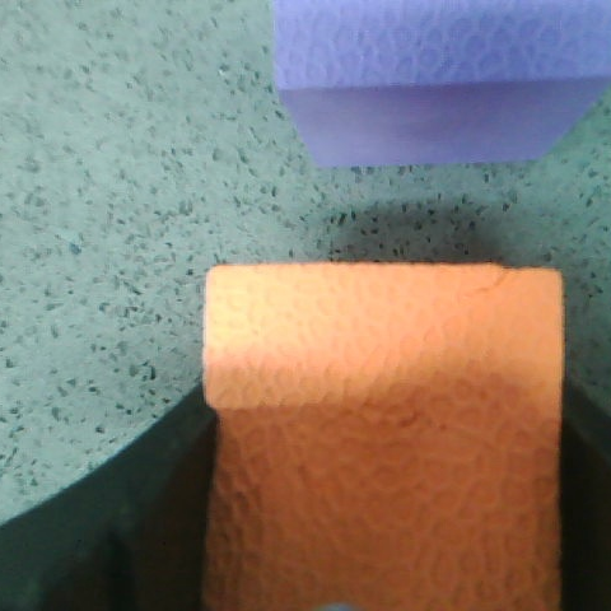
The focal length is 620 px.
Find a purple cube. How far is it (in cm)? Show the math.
Pixel: (386, 82)
Edge pixels: (276, 83), (609, 83)
Size in the image = 609 − 276 = 333 px
Physical size ≈ 5.8 cm
Depth = focal length × physical size ÷ size in the image = 620 × 5.8 ÷ 333 = 10.8 cm
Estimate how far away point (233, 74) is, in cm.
17.1
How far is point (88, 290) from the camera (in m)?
0.168
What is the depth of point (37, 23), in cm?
17.4
